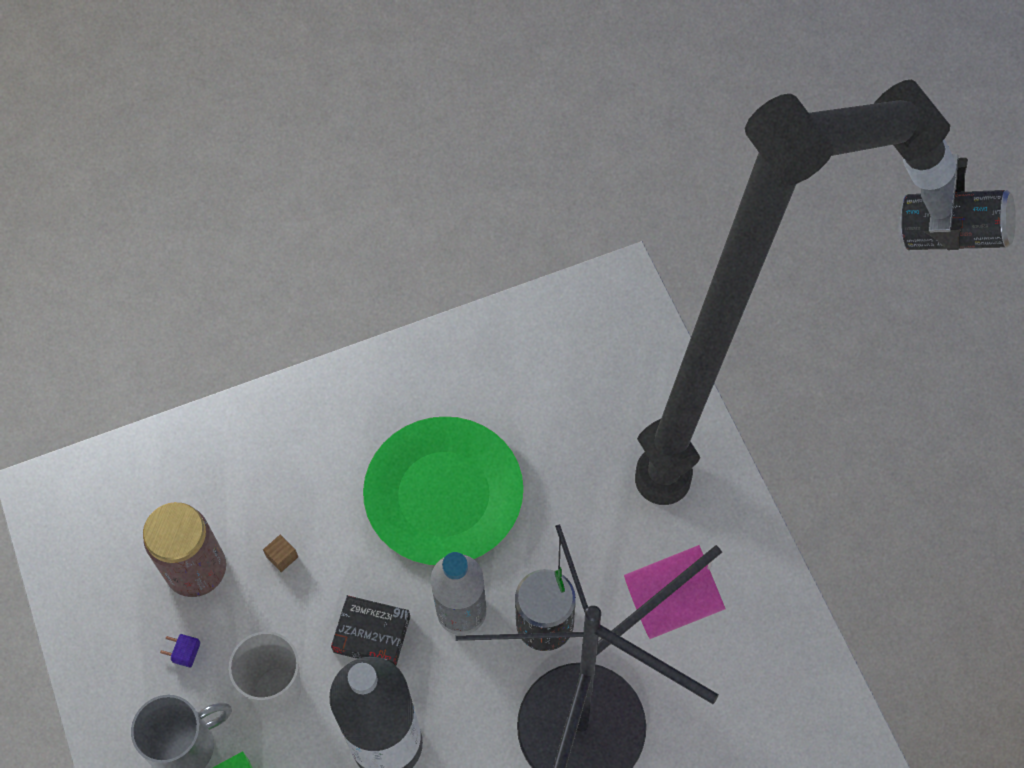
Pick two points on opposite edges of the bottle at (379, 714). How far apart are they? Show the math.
True size ≈ 8.4 cm
Edge pixels: (339, 726), (413, 705)
Apparent size = √((413 - 339)² + (726 - 705)²) = 77 px
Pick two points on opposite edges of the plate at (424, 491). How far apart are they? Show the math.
True size ≈ 20.9 cm
Edge pixels: (364, 501), (521, 477)
Apparent size = √((521 - 364)² + (501 - 477)²) = 159 px
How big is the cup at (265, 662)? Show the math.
True size ≈ 9.2 cm
Edge pixels: (265, 631), (265, 709)
Apparent size = 709 - 631 = 78 px
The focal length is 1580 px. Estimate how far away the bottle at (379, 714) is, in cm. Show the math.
Depth = focal length · true size / apparent size = 1580 · 8.4 / 77 = 172.4 cm
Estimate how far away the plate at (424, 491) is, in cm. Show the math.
Depth = focal length · true size / apparent size = 1580 · 20.9 / 159 = 207.7 cm
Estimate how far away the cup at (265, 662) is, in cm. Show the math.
Depth = focal length · true size / apparent size = 1580 · 9.2 / 78 = 186.4 cm
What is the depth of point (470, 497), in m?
2.085
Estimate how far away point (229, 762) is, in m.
1.900
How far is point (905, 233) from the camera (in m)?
1.834
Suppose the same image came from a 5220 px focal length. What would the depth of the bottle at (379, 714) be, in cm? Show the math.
Depth = focal length · true size / apparent size = 5220 · 8.4 / 77 = 569.5 cm
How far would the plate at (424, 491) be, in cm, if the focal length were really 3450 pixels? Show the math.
Depth = focal length · true size / apparent size = 3450 · 20.9 / 159 = 453.5 cm
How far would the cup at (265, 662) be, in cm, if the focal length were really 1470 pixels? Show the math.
Depth = focal length · true size / apparent size = 1470 · 9.2 / 78 = 173.4 cm
